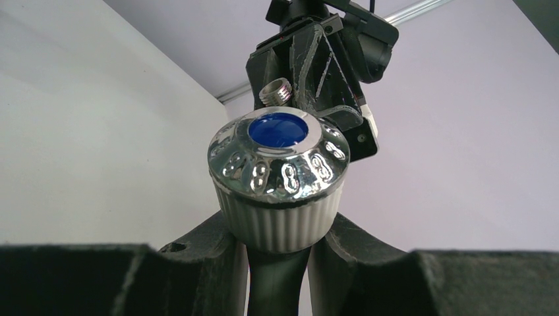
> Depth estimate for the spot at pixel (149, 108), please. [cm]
Approx. 57.8 cm
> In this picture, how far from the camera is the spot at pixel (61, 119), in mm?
Approx. 380 mm
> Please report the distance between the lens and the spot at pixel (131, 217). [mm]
Approx. 430 mm
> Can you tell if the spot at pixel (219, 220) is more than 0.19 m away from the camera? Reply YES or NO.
NO
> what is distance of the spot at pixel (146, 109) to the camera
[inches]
Approx. 22.3 in
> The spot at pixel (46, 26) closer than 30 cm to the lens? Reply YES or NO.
NO
